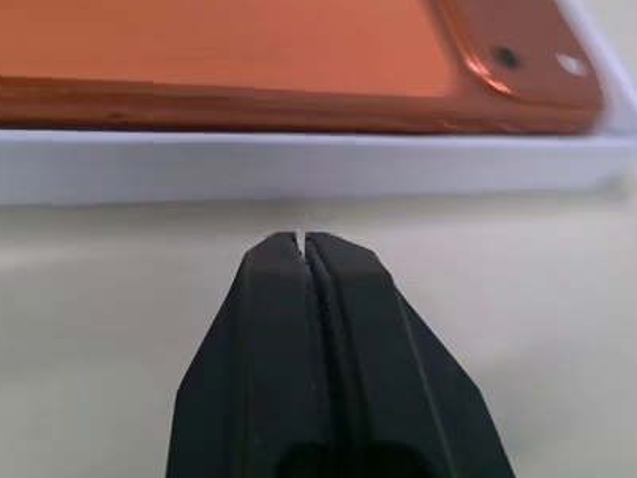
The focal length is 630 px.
Point to a white box, then give the depth in cm.

(225, 168), 11.2 centimetres

How far away from the viewer does the spot at pixel (76, 200) sit?

10.8 centimetres.

Need depth of the spot at pixel (30, 92) from the camera.

9.5 centimetres.

